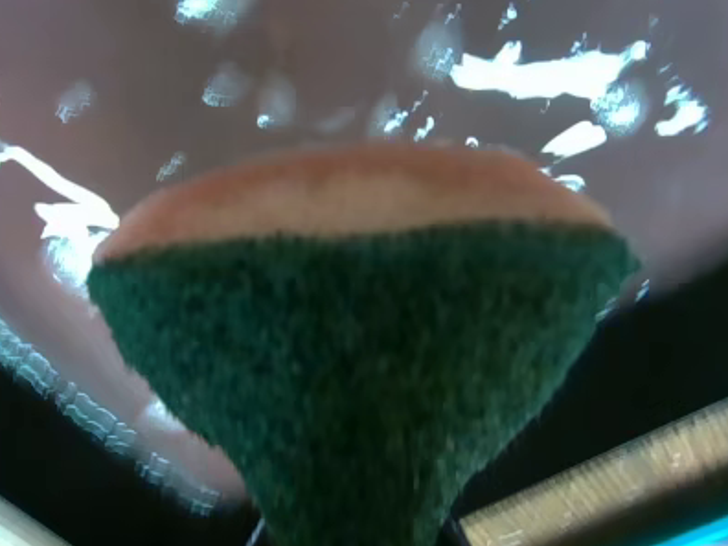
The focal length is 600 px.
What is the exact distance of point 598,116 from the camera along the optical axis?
5.57 inches

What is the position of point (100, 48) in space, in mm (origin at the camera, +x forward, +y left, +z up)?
(130, 58, 50)

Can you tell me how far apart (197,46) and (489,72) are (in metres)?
0.07

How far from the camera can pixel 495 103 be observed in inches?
5.49

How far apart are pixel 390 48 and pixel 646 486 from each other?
0.17 m

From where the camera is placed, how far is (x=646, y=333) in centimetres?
16.2

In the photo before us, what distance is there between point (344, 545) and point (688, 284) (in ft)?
0.46

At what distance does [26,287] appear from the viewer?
159 millimetres

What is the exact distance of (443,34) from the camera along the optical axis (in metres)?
0.13

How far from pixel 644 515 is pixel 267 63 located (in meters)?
0.20

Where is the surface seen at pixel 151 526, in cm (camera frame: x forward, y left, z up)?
(18.7, 6.7, -8.0)

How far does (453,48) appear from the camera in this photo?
0.436ft

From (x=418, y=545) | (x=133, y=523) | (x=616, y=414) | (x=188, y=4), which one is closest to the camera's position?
(x=418, y=545)

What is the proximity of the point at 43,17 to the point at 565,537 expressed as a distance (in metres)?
0.23

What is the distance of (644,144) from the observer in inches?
5.71

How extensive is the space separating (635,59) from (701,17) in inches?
0.62

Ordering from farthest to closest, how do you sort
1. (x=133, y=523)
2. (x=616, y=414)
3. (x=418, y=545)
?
(x=133, y=523)
(x=616, y=414)
(x=418, y=545)

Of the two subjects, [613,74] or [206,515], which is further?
[206,515]

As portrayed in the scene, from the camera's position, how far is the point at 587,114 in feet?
0.46

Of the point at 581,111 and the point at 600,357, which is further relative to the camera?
the point at 600,357

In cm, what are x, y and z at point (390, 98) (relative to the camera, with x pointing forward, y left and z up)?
(13.8, -0.6, 4.0)

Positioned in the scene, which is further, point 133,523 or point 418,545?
point 133,523

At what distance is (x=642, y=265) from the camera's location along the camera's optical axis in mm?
162
